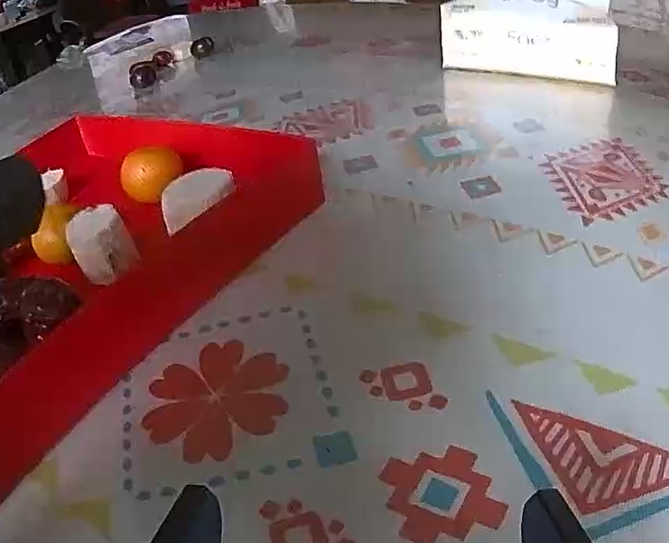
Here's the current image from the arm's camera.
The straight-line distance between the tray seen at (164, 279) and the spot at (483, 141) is 20.8 cm.
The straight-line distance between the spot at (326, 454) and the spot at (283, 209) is 12.8 cm.
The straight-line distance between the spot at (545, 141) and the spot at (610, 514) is 24.2 cm.
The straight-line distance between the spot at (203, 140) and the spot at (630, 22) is 78.7 cm.
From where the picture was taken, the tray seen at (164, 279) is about 20.8 cm away.
